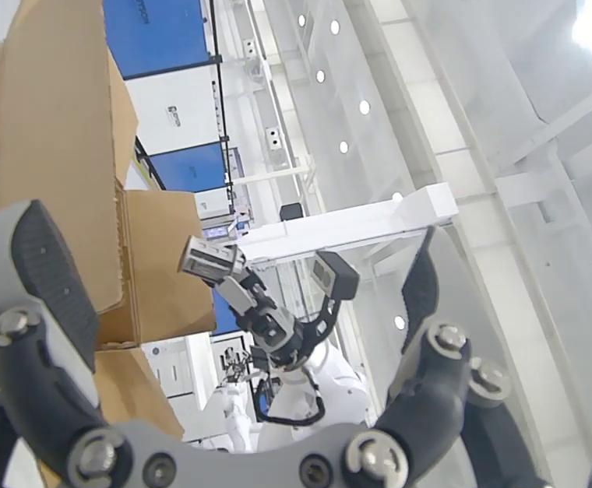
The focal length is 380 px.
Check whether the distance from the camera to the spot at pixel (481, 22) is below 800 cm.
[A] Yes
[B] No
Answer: A
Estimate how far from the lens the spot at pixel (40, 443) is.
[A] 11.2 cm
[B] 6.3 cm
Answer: B
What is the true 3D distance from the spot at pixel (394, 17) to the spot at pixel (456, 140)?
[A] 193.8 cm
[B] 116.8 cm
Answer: A
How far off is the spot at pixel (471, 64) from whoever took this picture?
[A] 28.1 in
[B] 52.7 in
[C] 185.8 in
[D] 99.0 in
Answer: C
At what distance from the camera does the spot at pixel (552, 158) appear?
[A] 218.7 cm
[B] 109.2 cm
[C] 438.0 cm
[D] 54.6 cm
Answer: C
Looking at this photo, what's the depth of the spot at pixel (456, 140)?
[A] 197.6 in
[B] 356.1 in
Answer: A
